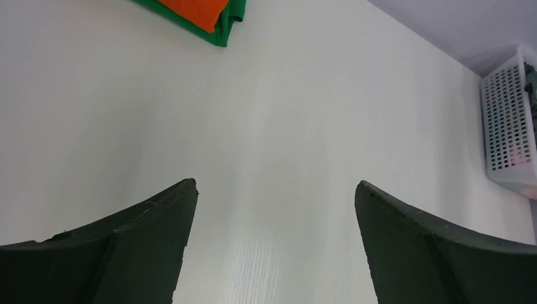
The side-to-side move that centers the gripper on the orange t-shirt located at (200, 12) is 90 mm left.
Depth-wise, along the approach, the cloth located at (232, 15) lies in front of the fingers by 310 mm.
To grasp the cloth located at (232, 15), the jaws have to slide left.
